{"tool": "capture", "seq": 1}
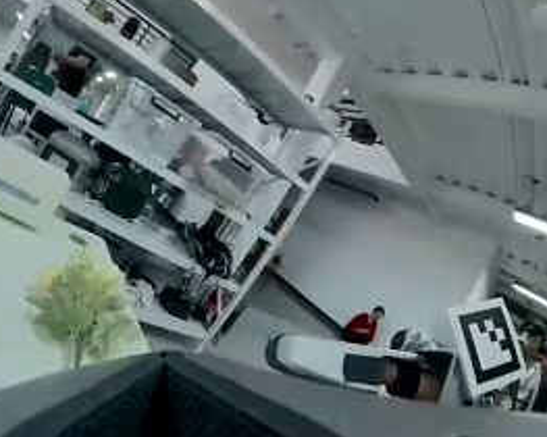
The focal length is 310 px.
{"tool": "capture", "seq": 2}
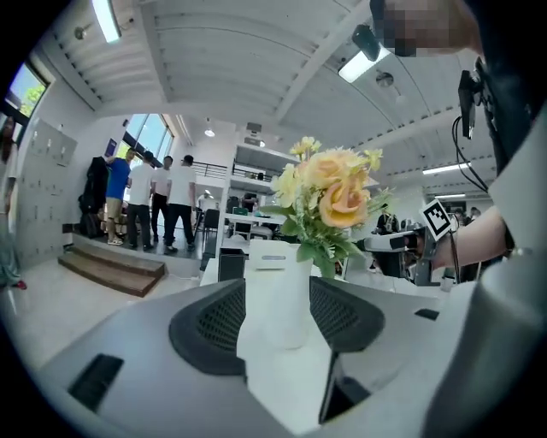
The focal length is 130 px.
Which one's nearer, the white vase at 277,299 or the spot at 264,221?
The white vase at 277,299, I think.
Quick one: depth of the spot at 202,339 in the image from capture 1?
Close to 2.16 m.
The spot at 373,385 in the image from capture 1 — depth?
The camera is 0.22 m from the spot at 373,385 in the image from capture 1.
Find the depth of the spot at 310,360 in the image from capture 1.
0.23 m, roughly.
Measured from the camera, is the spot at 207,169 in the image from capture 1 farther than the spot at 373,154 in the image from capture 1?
No
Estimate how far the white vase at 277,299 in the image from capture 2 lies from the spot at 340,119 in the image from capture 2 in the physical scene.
I'd say 2.71 m.
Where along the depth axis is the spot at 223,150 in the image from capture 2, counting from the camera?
Looks like 6.10 m.
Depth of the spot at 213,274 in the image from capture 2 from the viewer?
The depth is 0.46 m.
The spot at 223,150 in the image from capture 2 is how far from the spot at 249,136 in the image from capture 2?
They're about 5.60 m apart.
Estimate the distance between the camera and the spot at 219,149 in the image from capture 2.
The spot at 219,149 in the image from capture 2 sits about 6.05 m away.
